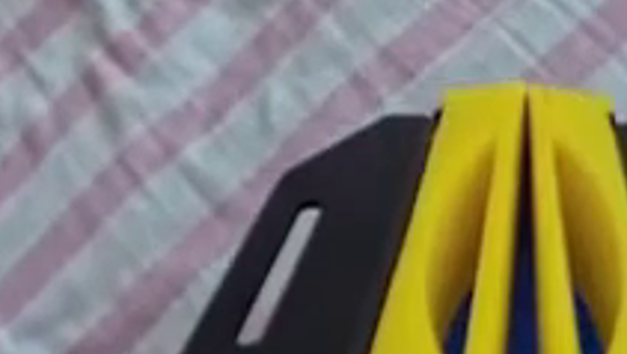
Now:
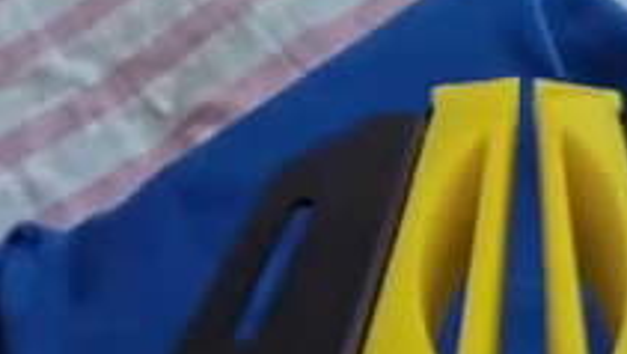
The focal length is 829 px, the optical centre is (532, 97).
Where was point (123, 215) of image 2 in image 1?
out of view
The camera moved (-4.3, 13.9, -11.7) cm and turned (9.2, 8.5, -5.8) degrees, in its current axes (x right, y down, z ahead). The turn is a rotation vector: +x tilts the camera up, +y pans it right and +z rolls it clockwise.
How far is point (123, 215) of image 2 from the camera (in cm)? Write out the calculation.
Same point in image 1: out of view, so can't triangulate
Depth by eye ~ 30.8 cm
